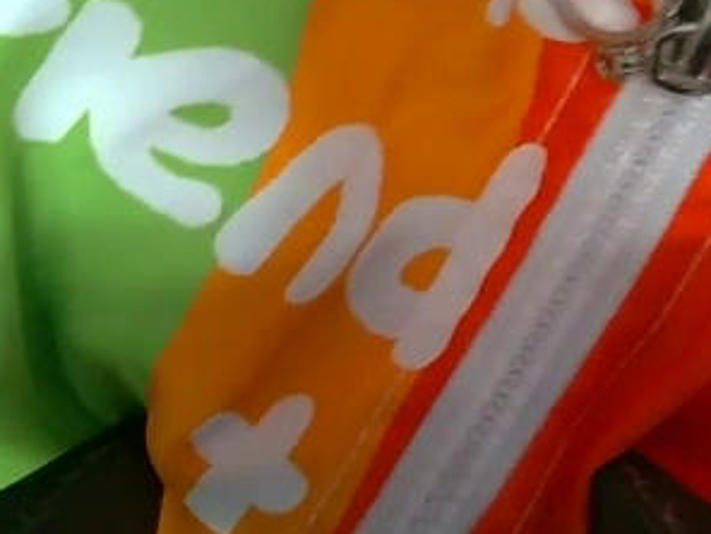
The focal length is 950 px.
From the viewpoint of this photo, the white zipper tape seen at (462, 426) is 13 cm away.
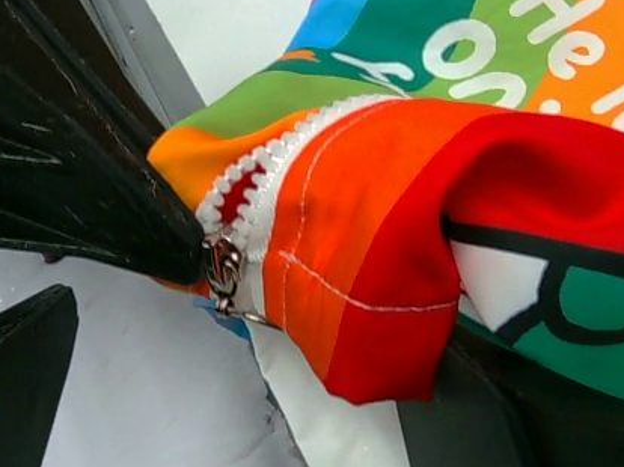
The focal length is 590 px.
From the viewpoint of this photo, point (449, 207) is 9 cm away.
